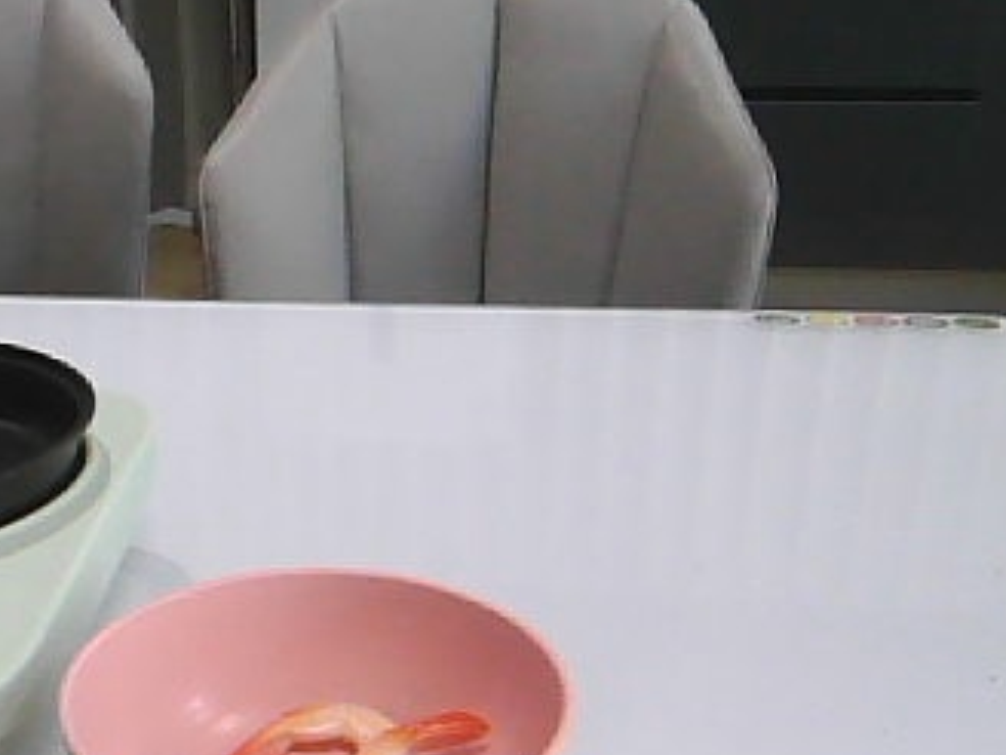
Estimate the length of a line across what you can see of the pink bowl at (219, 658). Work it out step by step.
Real span ≈ 13.3 cm
Edges: (66, 731), (545, 641)
Apparent span = √((545 − 66)² + (731 − 641)²) = 487 px
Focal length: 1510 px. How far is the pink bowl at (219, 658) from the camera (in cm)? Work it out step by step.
Depth = focal length × real span ÷ apparent span = 1510 × 13.3 ÷ 487 = 41.2 cm
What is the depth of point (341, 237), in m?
1.336
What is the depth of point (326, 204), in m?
1.325
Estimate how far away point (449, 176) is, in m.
1.348
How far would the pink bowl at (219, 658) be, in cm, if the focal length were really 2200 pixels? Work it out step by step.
Depth = focal length × real span ÷ apparent span = 2200 × 13.3 ÷ 487 = 60.1 cm
